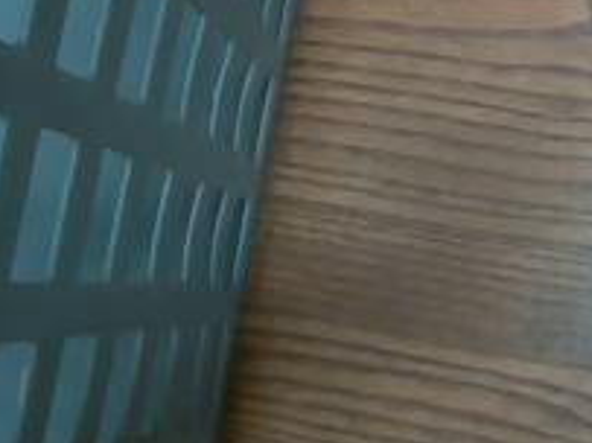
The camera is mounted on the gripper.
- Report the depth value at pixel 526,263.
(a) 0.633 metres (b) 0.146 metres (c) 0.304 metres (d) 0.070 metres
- (c) 0.304 metres
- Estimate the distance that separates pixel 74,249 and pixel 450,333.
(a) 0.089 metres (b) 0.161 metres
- (b) 0.161 metres
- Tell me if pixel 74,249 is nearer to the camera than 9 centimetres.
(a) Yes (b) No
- (b) No
